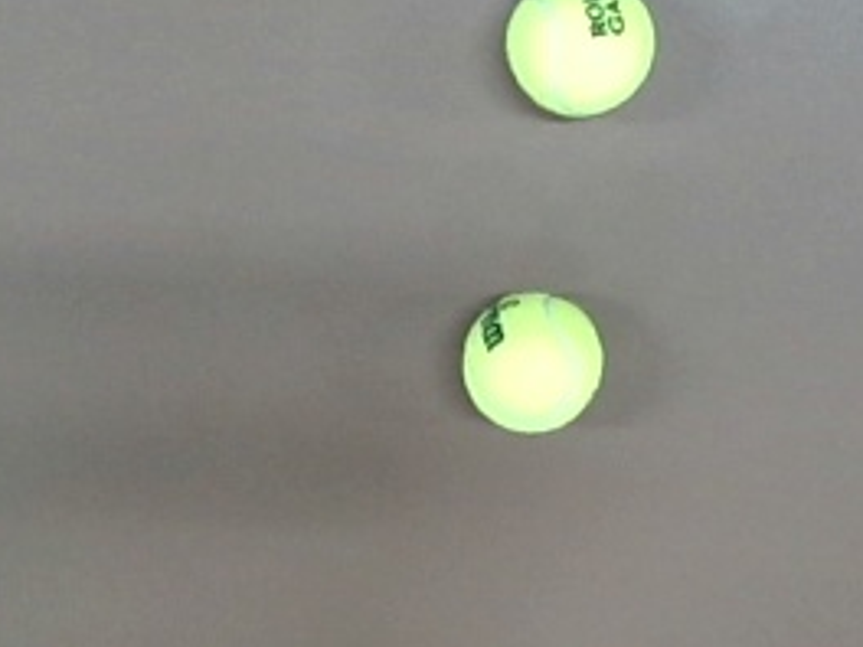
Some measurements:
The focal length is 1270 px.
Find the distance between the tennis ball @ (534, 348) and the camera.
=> The depth is 587 mm.
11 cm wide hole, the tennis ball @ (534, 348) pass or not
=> Yes
